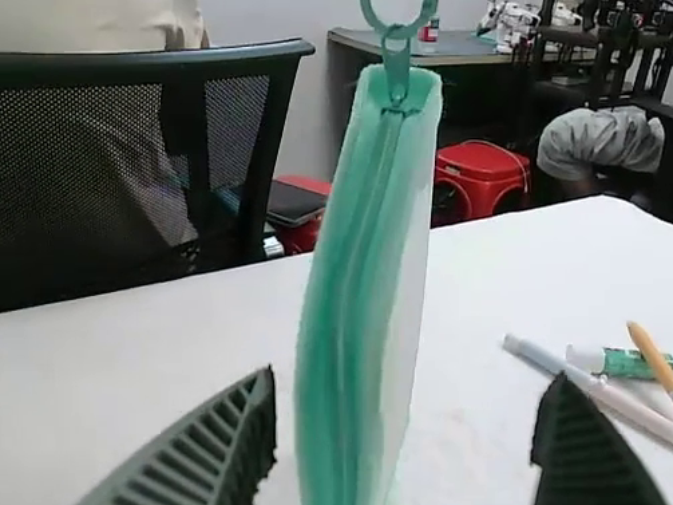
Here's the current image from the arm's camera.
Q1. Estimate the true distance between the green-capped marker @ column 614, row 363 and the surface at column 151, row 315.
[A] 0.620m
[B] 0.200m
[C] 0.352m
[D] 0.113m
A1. C

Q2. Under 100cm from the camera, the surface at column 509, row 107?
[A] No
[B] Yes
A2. A

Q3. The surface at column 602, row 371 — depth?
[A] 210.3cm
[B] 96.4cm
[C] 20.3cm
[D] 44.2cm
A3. D

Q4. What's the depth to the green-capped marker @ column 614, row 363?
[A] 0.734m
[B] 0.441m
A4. B

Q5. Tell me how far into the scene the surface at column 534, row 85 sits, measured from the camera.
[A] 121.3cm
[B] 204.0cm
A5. B

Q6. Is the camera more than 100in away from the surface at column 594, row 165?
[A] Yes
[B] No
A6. B

